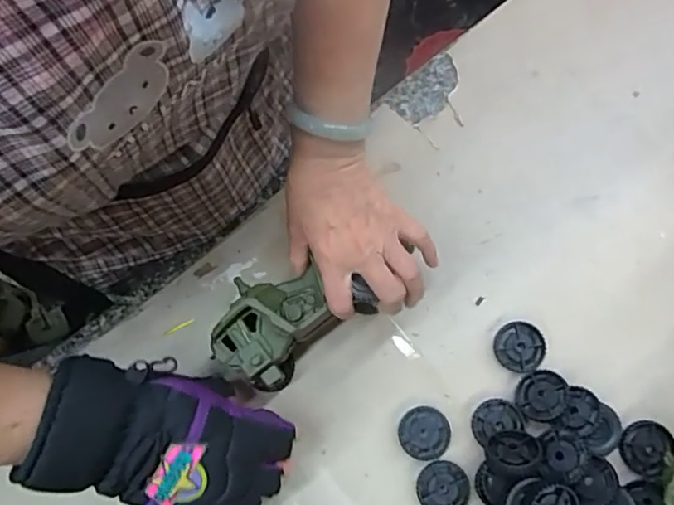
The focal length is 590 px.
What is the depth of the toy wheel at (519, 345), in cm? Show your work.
Opposite edges: (492, 346), (546, 346)
Physical size ≈ 4.8 cm
Size in pixels = 546 − 492 = 54 px
Depth = focal length × physical size ÷ size in pixels = 590 × 4.8 ÷ 54 = 52.4 cm
